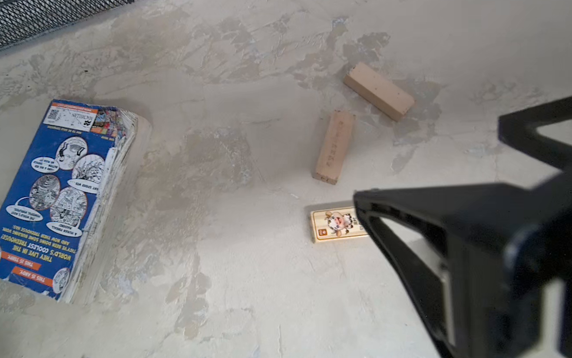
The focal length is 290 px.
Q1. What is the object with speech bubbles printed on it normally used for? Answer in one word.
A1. Reading

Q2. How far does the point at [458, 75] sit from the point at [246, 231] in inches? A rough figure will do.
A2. Around 12 in.

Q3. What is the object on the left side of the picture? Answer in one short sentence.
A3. It is a thick, worn paperback book.

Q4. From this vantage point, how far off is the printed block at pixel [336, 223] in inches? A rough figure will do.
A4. Around 12 in.

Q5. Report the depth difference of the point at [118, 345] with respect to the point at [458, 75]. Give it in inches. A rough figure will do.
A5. Around -5 in.

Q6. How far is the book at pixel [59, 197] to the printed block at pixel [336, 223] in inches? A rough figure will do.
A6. Around 11 in.

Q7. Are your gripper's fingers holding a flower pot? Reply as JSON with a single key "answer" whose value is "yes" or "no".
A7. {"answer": "no"}

